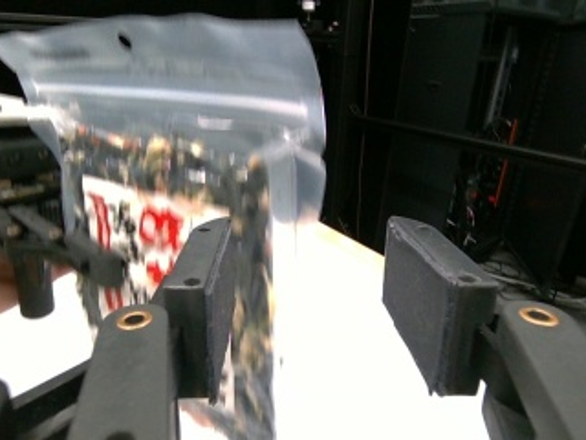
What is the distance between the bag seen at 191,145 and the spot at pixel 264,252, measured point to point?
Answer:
I'd say 5.5 centimeters.
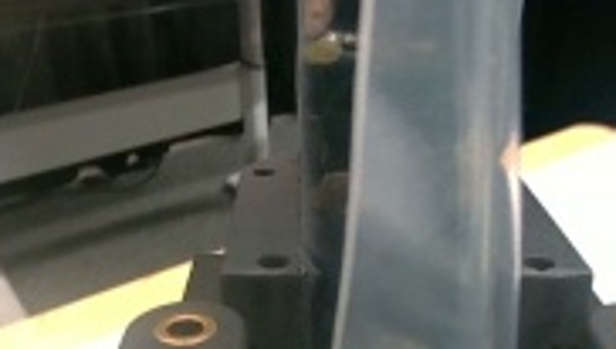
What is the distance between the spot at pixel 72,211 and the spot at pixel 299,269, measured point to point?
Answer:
I'd say 215.9 centimeters.
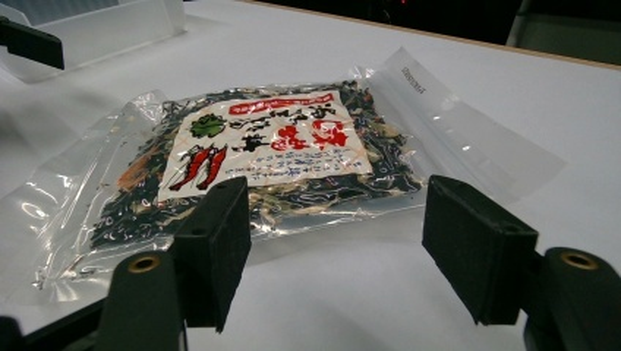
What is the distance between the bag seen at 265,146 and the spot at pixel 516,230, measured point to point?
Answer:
I'd say 15.0 centimeters.
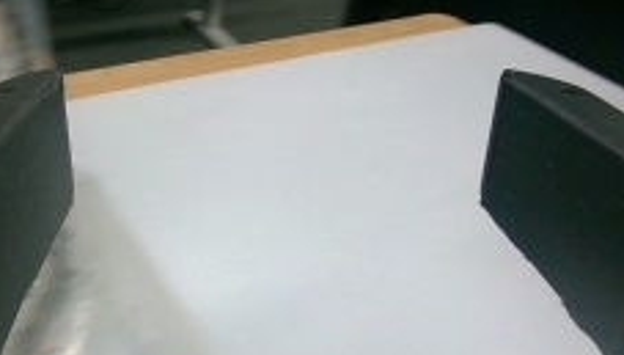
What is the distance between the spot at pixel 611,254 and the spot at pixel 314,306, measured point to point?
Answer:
I'd say 27.7 centimeters.
